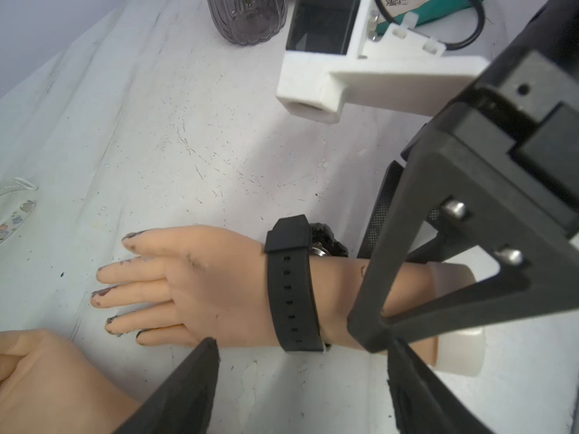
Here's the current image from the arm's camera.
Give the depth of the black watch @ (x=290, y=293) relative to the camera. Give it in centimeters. I'd say 13.5cm.
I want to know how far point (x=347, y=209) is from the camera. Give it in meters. About 0.208m from the camera.
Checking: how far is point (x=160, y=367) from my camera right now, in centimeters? Around 18.9cm.
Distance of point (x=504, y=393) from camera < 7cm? no
